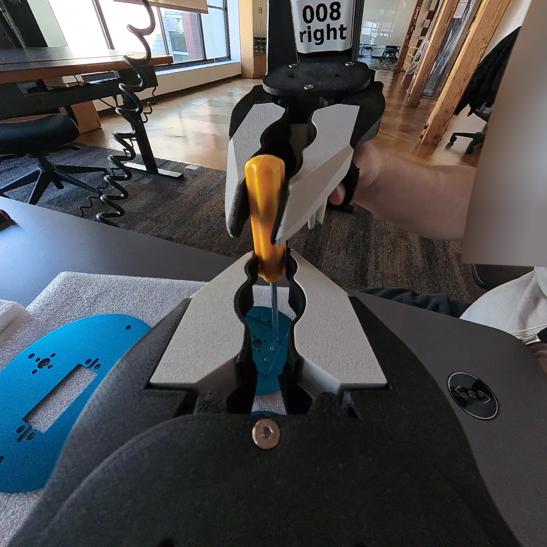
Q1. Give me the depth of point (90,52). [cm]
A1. 132.2 cm

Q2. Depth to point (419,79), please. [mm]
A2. 4046 mm

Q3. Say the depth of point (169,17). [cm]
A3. 388.2 cm

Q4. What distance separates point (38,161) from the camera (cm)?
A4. 139.6 cm

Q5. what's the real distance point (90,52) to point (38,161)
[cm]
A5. 70.5 cm

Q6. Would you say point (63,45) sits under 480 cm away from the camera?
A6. yes

